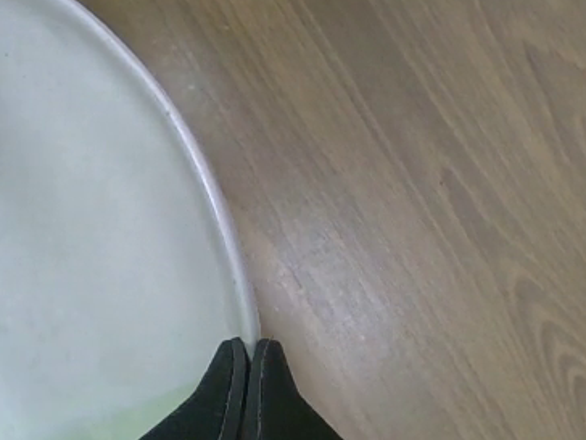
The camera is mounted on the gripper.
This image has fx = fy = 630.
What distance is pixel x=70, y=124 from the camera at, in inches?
7 in
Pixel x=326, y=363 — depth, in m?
0.26 m
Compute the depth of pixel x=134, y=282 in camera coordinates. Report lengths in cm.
16 cm
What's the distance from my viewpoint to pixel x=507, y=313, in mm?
272 mm
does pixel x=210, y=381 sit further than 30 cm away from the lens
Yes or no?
no
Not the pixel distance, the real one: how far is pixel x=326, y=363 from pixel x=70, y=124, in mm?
147 mm
